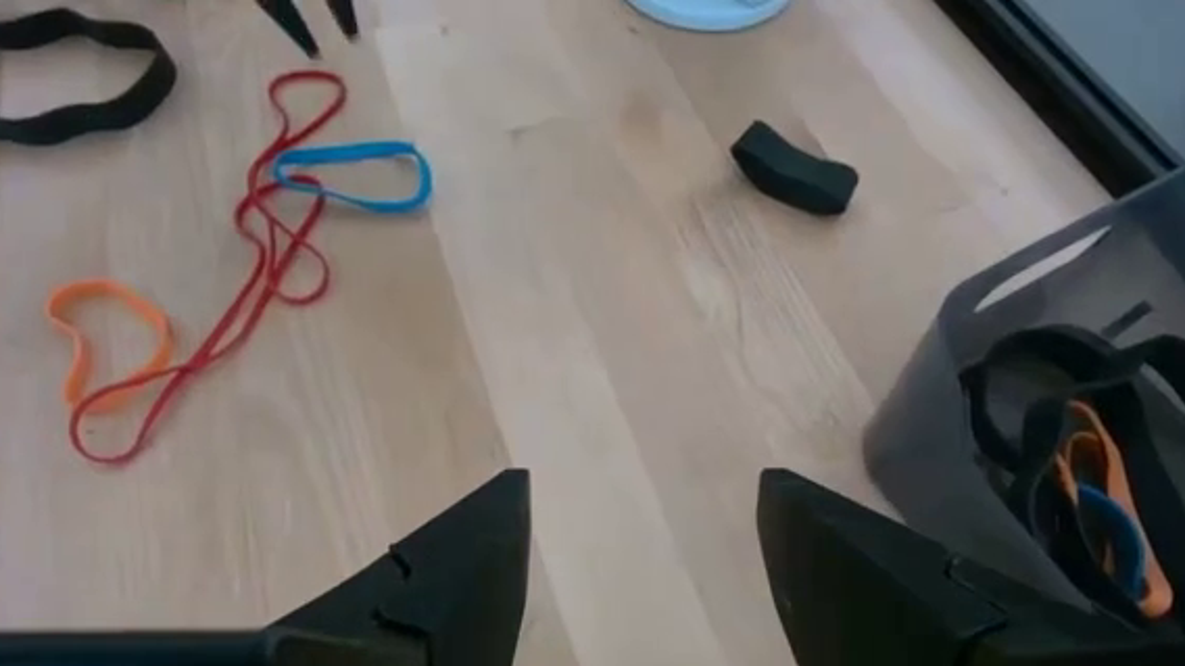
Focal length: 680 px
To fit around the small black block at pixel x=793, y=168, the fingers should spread 23mm.
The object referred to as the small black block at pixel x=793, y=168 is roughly 55mm long.
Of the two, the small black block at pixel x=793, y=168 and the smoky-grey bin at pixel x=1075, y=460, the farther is the small black block.
